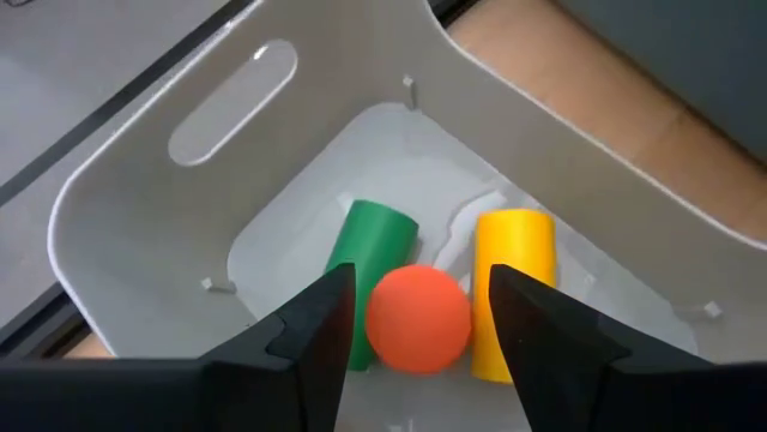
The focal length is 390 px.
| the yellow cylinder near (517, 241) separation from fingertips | 4.5 centimeters |
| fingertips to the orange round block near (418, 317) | 0.9 centimeters |
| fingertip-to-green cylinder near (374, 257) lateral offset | 1.5 centimeters to the left |
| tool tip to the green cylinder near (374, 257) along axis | 3.3 centimeters |
